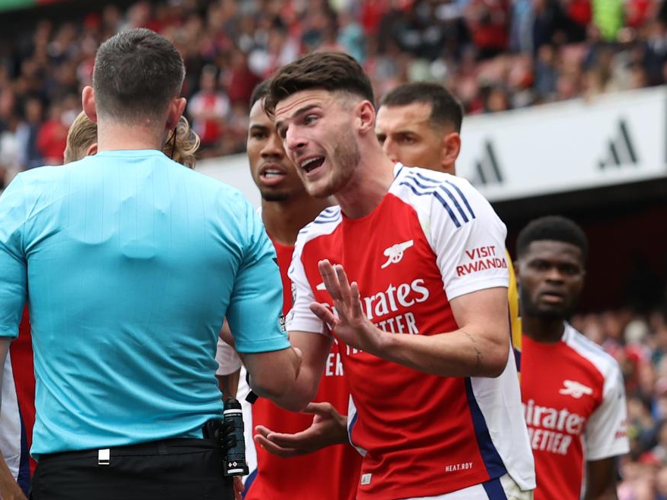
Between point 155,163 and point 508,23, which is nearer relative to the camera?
point 155,163

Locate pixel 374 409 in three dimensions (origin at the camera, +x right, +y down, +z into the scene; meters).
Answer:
(0.13, 0.51, 9.05)

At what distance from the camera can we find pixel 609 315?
29801 mm

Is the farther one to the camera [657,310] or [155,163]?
[657,310]

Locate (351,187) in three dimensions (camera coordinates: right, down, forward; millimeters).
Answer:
(58, -203, 9175)

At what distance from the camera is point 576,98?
3156cm

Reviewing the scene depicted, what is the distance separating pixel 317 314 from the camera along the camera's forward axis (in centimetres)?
824

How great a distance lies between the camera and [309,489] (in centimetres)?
1034

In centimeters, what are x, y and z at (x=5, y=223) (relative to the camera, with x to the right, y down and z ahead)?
(-84, -7, 721)

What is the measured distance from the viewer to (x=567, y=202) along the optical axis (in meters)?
35.9

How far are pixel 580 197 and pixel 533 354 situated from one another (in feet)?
74.8

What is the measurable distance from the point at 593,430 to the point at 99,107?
5.09 meters

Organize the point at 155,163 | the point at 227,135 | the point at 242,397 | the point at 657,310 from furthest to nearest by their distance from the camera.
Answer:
1. the point at 227,135
2. the point at 657,310
3. the point at 242,397
4. the point at 155,163

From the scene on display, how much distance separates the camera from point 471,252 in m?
8.50

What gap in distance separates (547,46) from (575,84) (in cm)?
169

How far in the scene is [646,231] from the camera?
40.6 metres

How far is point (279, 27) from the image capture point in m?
43.0

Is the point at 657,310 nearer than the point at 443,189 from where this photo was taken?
No

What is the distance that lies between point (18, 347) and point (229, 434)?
5.90 feet

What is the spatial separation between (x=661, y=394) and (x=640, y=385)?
0.94 m

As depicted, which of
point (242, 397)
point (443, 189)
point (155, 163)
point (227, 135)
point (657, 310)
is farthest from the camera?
point (227, 135)

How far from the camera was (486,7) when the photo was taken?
3605 centimetres

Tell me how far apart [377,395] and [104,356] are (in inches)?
74.8
